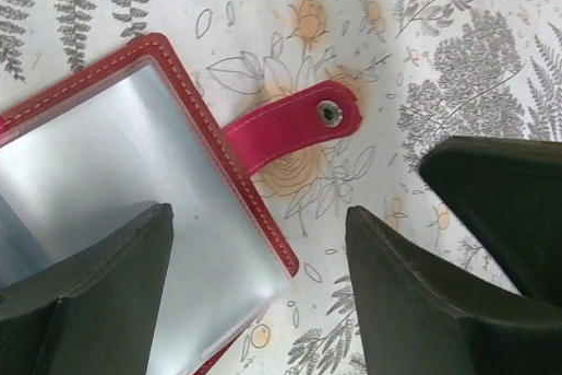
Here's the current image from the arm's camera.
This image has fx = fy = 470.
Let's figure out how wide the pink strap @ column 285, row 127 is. 0.020 m
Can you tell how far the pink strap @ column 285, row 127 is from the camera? 0.176 m
